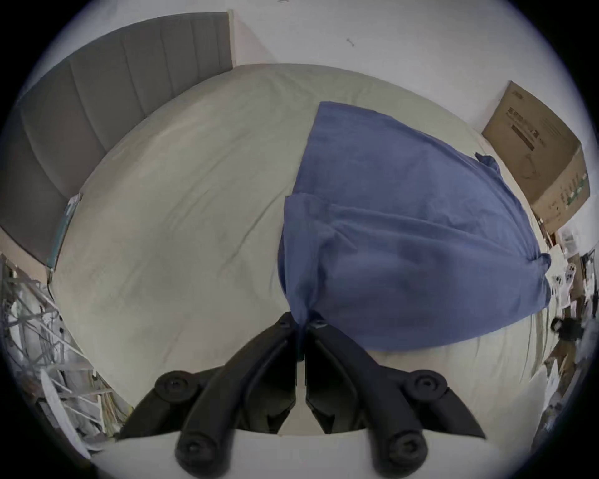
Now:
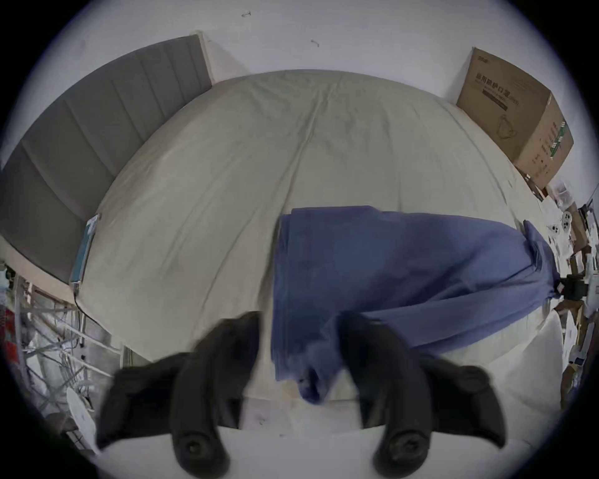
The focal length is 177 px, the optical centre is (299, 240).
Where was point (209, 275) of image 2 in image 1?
[176, 314]
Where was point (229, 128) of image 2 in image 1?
[238, 113]
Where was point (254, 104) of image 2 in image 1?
[273, 91]
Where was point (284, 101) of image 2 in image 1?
[307, 93]
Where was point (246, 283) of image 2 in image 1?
[223, 340]
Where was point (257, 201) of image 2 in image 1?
[253, 219]
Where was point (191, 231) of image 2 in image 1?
[162, 244]
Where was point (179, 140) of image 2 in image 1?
[180, 119]
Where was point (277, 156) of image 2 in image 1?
[289, 157]
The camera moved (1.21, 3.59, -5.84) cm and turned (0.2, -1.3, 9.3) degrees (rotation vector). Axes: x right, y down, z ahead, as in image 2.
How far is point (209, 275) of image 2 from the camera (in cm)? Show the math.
In image 1: (176, 314)
Lens distortion: too large to triangulate
Depth by eye ≈ 16.9 cm
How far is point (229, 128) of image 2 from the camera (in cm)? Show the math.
In image 1: (238, 113)
Lens distortion: too large to triangulate
Depth by eye ≈ 31.7 cm
